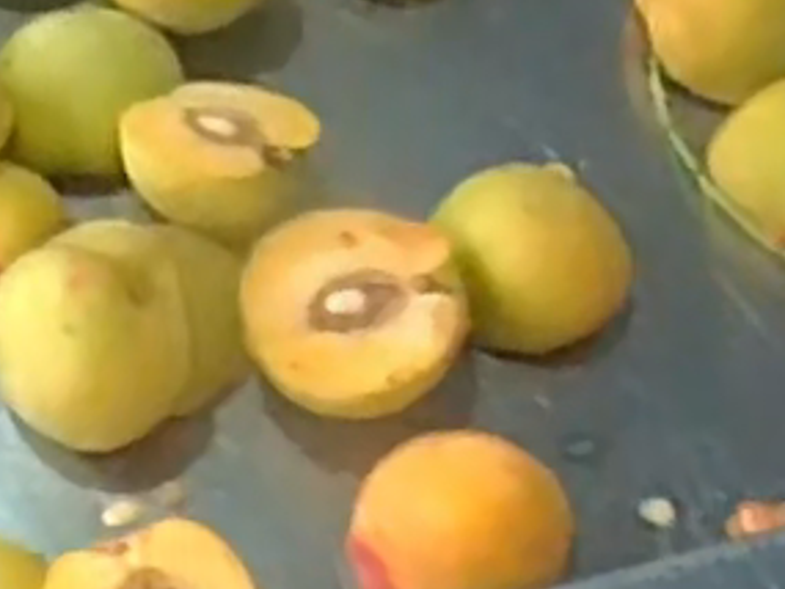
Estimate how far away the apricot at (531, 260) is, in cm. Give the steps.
Edges: (504, 164), (570, 349)
Real size ≈ 6.0 cm
Size in the image = √((570 − 504)² + (349 − 164)²) = 196 px
Focal length ≈ 1680 px
Depth = focal length × real size ÷ size in the image = 1680 × 6.0 ÷ 196 = 51.4 cm
